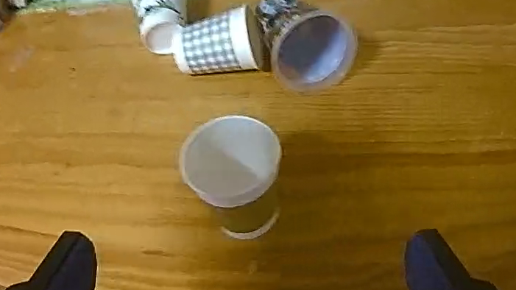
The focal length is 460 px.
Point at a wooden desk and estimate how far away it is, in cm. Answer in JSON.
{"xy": [467, 153], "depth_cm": 39.6}
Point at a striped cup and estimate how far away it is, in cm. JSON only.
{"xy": [220, 42], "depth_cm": 47.3}
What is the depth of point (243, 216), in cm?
34.2
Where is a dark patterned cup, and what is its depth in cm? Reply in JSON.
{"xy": [308, 42], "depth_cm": 46.1}
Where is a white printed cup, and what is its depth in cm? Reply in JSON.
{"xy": [159, 11], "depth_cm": 53.0}
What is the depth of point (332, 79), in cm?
47.7
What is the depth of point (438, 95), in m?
0.450
